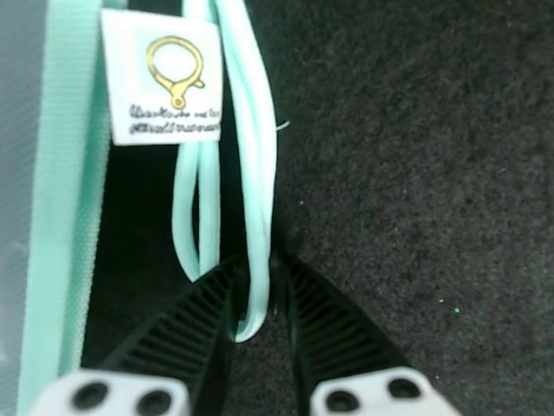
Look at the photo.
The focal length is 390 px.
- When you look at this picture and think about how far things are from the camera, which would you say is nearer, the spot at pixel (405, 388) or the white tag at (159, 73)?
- The spot at pixel (405, 388) is closest.
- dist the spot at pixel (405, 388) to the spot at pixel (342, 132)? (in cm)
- Just about 7.3 cm.
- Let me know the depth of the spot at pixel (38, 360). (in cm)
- Approximately 12.5 cm.
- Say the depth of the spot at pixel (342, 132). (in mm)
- The camera is 121 mm from the spot at pixel (342, 132).
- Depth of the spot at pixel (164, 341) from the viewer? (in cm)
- Approximately 9.3 cm.
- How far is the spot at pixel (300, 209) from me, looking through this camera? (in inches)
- It's about 5.2 in away.
